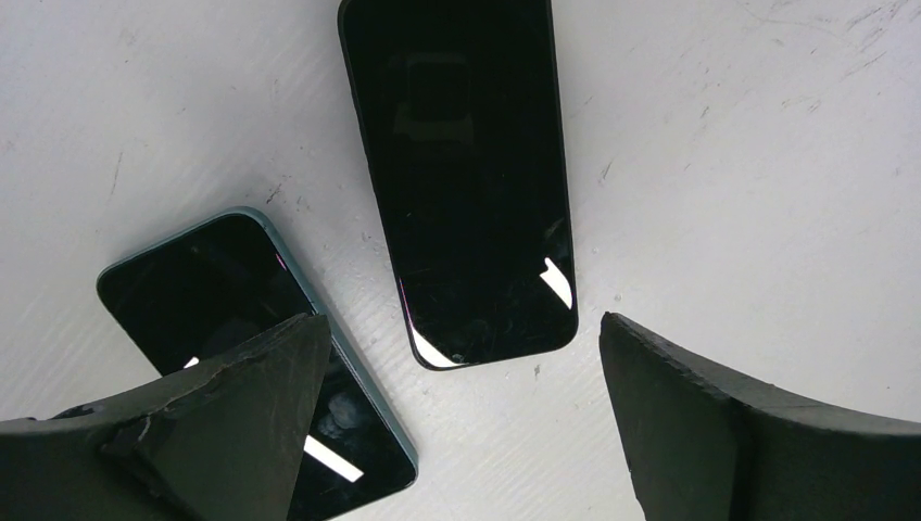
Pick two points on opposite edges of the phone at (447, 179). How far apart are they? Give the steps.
Actual size: about 7.3 cm
Opposite edges: (373, 186), (564, 169)
Size in pixels = sqrt((564 - 373)^2 + (186 - 169)^2) = 192 px
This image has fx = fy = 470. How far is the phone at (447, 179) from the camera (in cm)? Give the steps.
Distance from the camera = focal length * actual size / size in pixels = 470 * 7.3 / 192 = 17.9 cm
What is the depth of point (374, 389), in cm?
20.6
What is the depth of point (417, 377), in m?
0.209
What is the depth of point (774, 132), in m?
0.190
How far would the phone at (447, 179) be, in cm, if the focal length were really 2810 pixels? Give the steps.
Distance from the camera = focal length * actual size / size in pixels = 2810 * 7.3 / 192 = 106.8 cm
